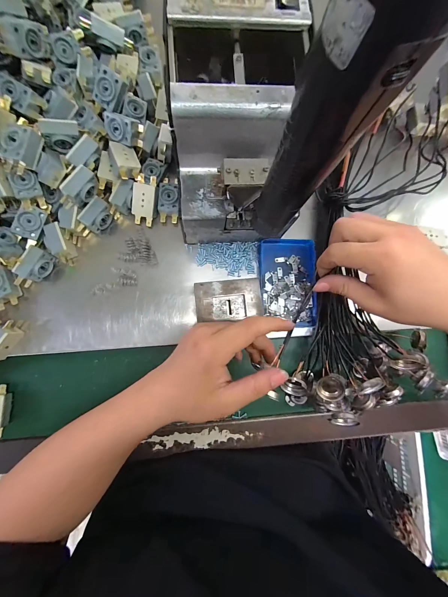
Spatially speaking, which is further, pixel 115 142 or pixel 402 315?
pixel 115 142

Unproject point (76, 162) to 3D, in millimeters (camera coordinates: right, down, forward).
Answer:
(-163, -151, 270)

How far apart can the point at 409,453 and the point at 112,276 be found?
3.621 ft

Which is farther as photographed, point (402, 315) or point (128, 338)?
point (128, 338)

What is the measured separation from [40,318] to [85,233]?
117 mm

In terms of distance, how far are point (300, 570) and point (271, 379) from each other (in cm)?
15.8

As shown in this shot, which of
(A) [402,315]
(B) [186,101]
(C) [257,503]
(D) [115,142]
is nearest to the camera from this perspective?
(B) [186,101]

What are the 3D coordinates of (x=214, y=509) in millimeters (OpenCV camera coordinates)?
(-10, 213, 247)

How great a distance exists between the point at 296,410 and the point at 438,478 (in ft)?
4.776

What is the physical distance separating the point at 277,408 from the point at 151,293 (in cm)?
22.5

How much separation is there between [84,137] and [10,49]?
10.8 cm

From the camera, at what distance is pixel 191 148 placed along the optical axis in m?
0.226

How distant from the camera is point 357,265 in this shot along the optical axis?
213mm

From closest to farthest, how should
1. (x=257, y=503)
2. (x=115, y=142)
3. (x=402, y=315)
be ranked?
(x=402, y=315), (x=257, y=503), (x=115, y=142)

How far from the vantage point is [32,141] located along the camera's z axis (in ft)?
0.833

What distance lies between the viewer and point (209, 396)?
0.672 ft

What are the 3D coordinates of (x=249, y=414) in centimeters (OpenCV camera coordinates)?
(3.4, 15.4, 32.4)

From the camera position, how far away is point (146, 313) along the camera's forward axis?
1.000 feet

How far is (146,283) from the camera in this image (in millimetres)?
305

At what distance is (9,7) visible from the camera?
0.831 feet

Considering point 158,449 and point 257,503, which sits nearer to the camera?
point 257,503

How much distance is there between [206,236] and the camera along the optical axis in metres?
0.290

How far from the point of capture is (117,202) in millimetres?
294
